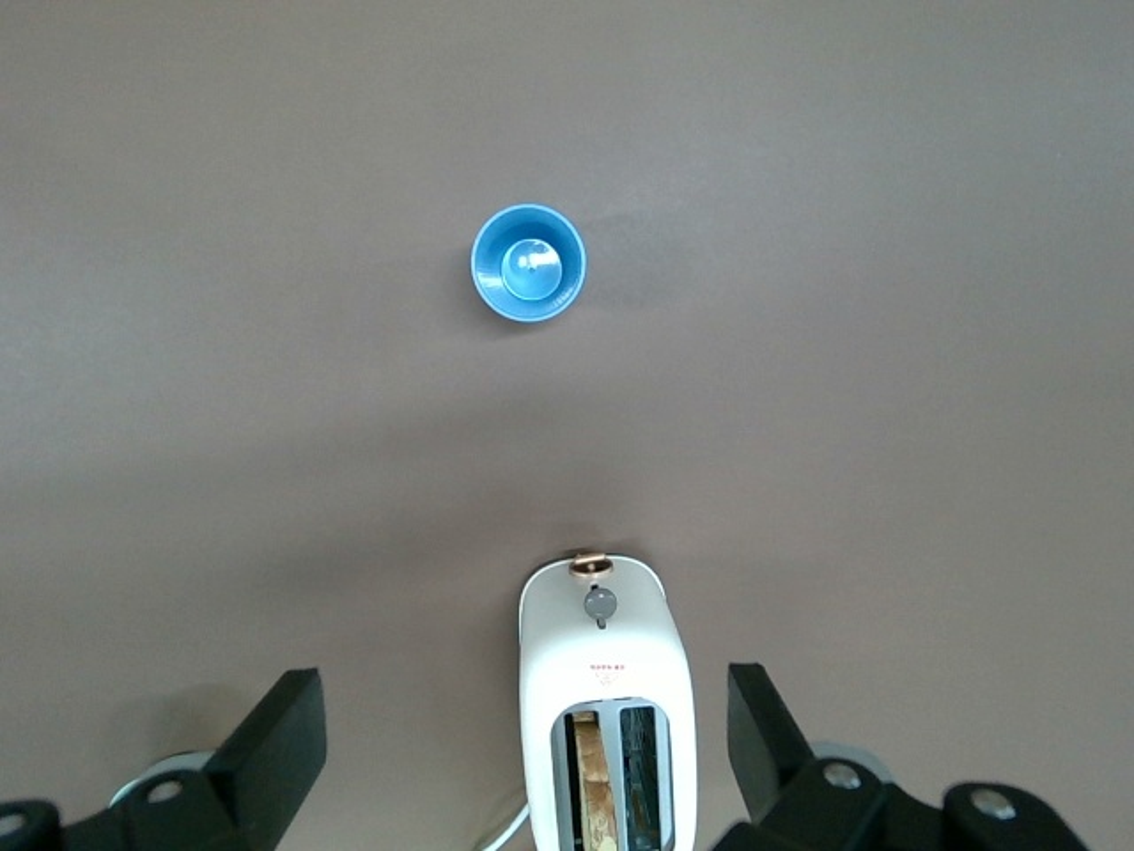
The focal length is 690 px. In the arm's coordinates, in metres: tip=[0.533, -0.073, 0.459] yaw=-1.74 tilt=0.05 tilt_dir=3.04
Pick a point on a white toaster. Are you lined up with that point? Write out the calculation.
White toaster: pixel (603, 692)
Spot straight below the gripper: (552, 409)
Error right in the image ≈ 0.036 m
Error up in the image ≈ -0.182 m
Image right, in the arm's axes = (cos(yaw), sin(yaw)) = (cos(-1.74), sin(-1.74)) = (-0.168, -0.986)
Image up, in the arm's axes = (-sin(yaw), cos(yaw)) = (0.986, -0.168)
Move = error right × image right + error up × image up = 0.036 × (-0.168, -0.986) + (-0.182) × (0.986, -0.168) = (-0.185, -0.005) m
Goal = tip + move = (0.533, -0.073) + (-0.185, -0.005) = (0.348, -0.078) m
Length of the move = √((-0.185)² + (-0.005)²) = 0.185 m
Lined up (within 0.02 m)? 0.185 ≥ 0.02, so no
